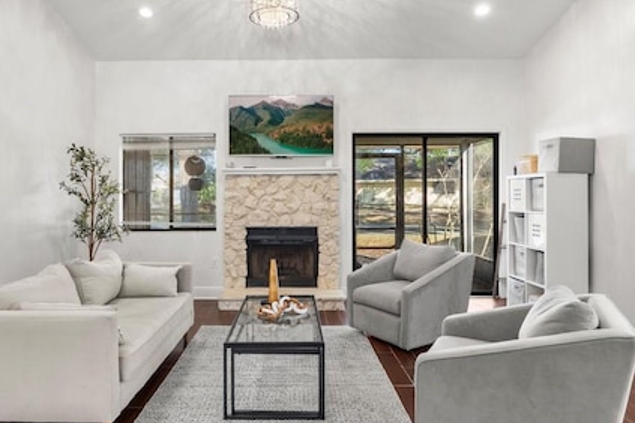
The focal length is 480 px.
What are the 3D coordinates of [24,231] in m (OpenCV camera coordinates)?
(-2.86, 0.20, 4.48)

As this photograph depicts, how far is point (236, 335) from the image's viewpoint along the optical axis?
114 inches

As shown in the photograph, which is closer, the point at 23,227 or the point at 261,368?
the point at 261,368

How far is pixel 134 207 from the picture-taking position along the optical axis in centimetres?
623

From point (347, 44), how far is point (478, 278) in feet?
11.6

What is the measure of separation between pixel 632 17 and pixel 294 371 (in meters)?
4.12

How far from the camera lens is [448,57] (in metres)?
6.26

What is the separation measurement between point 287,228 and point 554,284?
119 inches

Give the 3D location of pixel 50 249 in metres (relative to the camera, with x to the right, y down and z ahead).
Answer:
(-2.88, 0.41, 4.97)

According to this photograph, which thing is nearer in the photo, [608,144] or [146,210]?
[608,144]

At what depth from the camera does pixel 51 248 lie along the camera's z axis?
500 centimetres

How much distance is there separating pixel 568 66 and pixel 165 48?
4638mm

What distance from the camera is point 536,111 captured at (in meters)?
6.03

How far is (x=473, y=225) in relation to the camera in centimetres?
660

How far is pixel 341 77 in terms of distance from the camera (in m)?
6.21

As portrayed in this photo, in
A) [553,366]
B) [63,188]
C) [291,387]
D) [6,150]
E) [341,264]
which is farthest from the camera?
[341,264]

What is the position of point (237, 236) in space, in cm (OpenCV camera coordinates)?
(-103, 32, 607)

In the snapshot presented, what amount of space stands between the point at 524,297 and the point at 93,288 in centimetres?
426

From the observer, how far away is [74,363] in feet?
7.72

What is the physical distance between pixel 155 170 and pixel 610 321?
214 inches

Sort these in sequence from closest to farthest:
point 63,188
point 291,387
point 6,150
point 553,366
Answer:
point 553,366 → point 291,387 → point 6,150 → point 63,188

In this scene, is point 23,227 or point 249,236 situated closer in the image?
point 23,227

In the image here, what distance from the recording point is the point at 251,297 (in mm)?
3816
